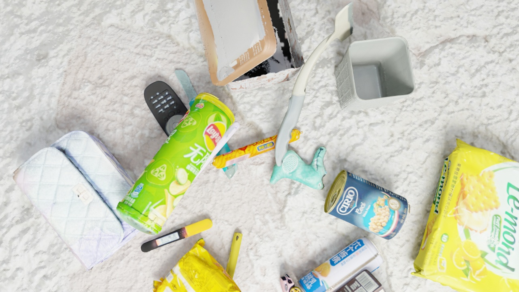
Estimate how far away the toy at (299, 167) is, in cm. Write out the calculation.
Opposite edges: (272, 172), (326, 171)
True span parallel to the image plane ≈ 9.0 cm
Span in the image = sqrt((326 - 272)^2 + (172 - 171)^2) = 54 px
Focal length ≈ 370 px
Distance = focal length * true span / span in the image = 370 * 9.0 / 54 = 61.7 cm
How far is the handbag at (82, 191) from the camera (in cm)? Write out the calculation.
Opposite edges: (43, 148), (123, 245)
True span parallel to the image plane ≈ 19.7 cm
Span in the image = sqrt((123 - 43)^2 + (245 - 148)^2) = 126 px
Distance = focal length * true span / span in the image = 370 * 19.7 / 126 = 57.8 cm
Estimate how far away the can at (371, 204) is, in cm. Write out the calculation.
Opposite edges: (329, 188), (404, 221)
True span parallel to the image plane ≈ 13.0 cm
Span in the image = sqrt((404 - 329)^2 + (221 - 188)^2) = 82 px
Distance = focal length * true span / span in the image = 370 * 13.0 / 82 = 58.7 cm
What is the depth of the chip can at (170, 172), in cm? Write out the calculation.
Opposite edges: (223, 103), (132, 227)
True span parallel to the image plane ≈ 22.9 cm
Span in the image = sqrt((223 - 132)^2 + (227 - 103)^2) = 154 px
Distance = focal length * true span / span in the image = 370 * 22.9 / 154 = 55.0 cm
